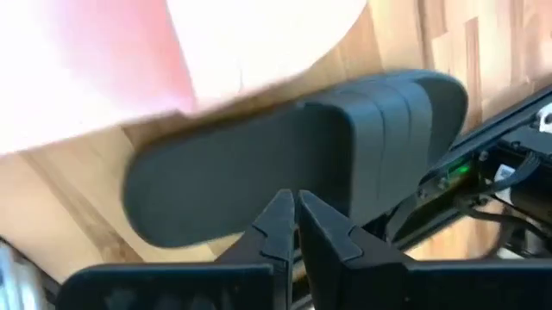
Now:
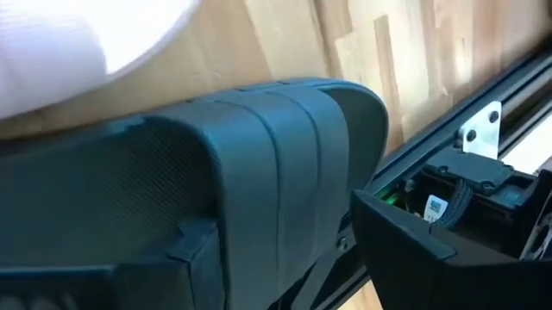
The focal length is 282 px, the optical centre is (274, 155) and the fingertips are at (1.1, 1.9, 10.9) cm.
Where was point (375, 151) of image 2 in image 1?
[454, 127]
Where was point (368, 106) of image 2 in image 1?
[451, 92]
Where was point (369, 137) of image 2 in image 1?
[450, 116]
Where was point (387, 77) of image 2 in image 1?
[472, 67]
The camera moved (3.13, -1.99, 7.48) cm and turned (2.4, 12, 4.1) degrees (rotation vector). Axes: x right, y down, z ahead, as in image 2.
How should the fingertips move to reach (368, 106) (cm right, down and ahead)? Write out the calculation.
Same point in image 1: (451, 92)
Lens distortion: small
Corrected for the turn = (451, 92) rotated by (-2.4, -12, -4.1) degrees = (372, 101)
Parallax in y = 101 − 106 = -5 px, too small to triangulate
Depth by eye ≈ 16.0 cm
Right of the camera = (x − centre x) × depth / focal length = (368 − 274) × 16.0 / 282 = 5.3 cm
Down from the camera = (y − centre y) × depth / focal length = (106 − 155) × 16.0 / 282 = -2.8 cm
Offset = (right, down, depth) − fingertips = (5.3, -2.8, 16.0) − (1.1, 1.9, 10.9) = (4.2, -4.7, 5.1) cm
Between the fingers? no
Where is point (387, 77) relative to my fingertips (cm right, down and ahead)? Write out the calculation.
Same point in image 1: (472, 67)
Lens distortion: small
Corrected for the turn = (472, 67) rotated by (-2.4, -12, -4.1) degrees = (387, 78)
Parallax in y = 78 − 77 = 1 px, too small to triangulate
Depth by eye ≈ 18.3 cm
Right of the camera = (x − centre x) × depth / focal length = (387 − 274) × 18.3 / 282 = 7.3 cm
Down from the camera = (y − centre y) × depth / focal length = (77 − 155) × 18.3 / 282 = -5.1 cm
Offset = (right, down, depth) − fingertips = (7.3, -5.1, 18.3) − (1.1, 1.9, 10.9) = (6.2, -7.0, 7.4) cm
Between the fingers? no
